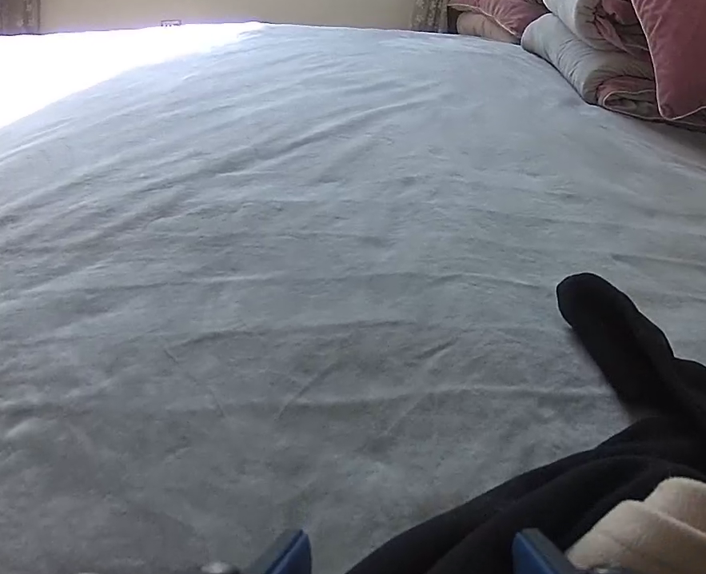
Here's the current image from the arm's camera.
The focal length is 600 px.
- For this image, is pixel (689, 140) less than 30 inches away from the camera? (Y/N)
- N
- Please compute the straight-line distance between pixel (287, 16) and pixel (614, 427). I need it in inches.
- 96.4 inches
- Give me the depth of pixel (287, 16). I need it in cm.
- 236.0 centimeters
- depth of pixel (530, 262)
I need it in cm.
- 43.5 centimeters
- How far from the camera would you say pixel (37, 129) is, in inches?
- 25.6 inches
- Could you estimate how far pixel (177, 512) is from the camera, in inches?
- 8.8 inches
